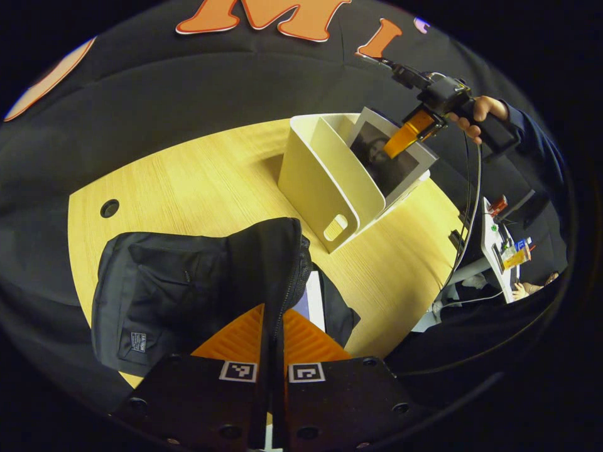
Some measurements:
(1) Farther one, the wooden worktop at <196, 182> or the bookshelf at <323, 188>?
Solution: That's the wooden worktop.
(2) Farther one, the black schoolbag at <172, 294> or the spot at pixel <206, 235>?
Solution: That's the spot at pixel <206, 235>.
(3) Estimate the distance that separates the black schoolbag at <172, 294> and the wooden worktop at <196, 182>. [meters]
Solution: Roughly 0.318 m.
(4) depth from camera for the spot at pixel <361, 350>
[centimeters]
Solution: Maybe 34.4 cm.
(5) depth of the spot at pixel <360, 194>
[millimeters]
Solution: Depth: 392 mm.
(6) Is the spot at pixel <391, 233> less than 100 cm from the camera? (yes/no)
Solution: yes
